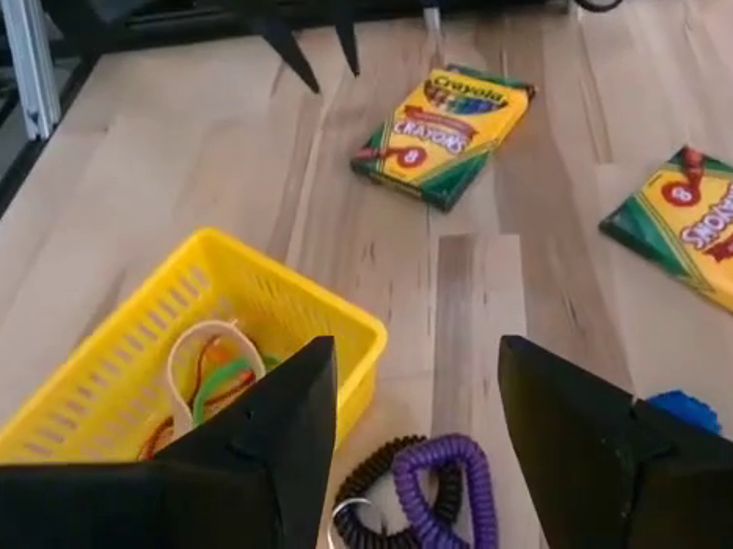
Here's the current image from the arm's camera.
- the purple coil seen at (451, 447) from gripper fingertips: 11.3 centimetres.
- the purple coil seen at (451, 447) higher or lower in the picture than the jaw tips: Lower.
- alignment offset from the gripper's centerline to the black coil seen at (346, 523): Left 2.4 centimetres, then down 11.6 centimetres.
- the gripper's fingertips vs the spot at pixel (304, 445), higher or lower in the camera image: Higher.
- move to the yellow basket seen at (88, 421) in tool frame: Left 14.0 centimetres, then down 8.8 centimetres, then forward 9.1 centimetres.
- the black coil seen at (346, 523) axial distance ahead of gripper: 6.2 centimetres.
